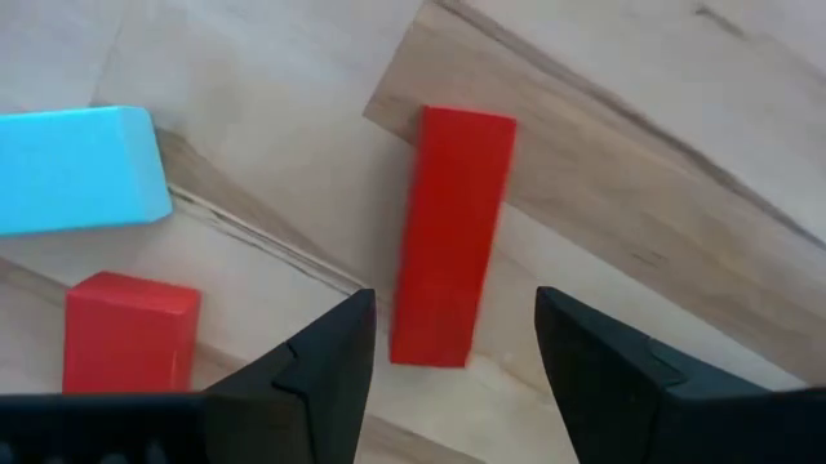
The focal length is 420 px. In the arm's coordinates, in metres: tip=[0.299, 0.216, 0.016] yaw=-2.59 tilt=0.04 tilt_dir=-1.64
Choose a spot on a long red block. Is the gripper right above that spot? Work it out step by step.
Long red block: at (452, 232)
Where the gripper would land: (455, 280)
Offset right in the picture ~ -0.002 m
Offset up in the picture ~ 0.014 m
Picture right, in the arm's axes = (cos(yaw), sin(yaw)) = (cos(-2.59), sin(-2.59)) = (-0.852, -0.524)
Picture up, in the arm's axes = (-sin(yaw), cos(yaw)) = (0.524, -0.852)
Move = offset right * picture right + offset up * picture up = -0.002 * (-0.852, -0.524) + 0.014 * (0.524, -0.852) = (0.009, -0.011) m
Target = tip + move = (0.299, 0.216) + (0.009, -0.011) = (0.308, 0.205) m
Distance to move = sqrt(0.009**2 + (-0.011)**2) = 0.014 m
Lined up (within 0.02 m)? 0.014 < 0.02, so yes
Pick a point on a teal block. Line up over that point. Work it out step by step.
Teal block: at (78, 170)
Where the gripper would land: (455, 280)
Offset right in the picture ~ -0.095 m
Offset up in the picture ~ 0.034 m
Picture right, in the arm's axes = (cos(yaw), sin(yaw)) = (cos(-2.59), sin(-2.59)) = (-0.852, -0.524)
Picture up, in the arm's axes = (-sin(yaw), cos(yaw)) = (0.524, -0.852)
Move = offset right * picture right + offset up * picture up = -0.095 * (-0.852, -0.524) + 0.034 * (0.524, -0.852) = (0.099, 0.021) m
Target = tip + move = (0.299, 0.216) + (0.099, 0.021) = (0.398, 0.237) m
Distance to move = sqrt(0.099**2 + 0.021**2) = 0.101 m
Lined up before the move (within 0.02 m)? 0.101 >= 0.02, so no
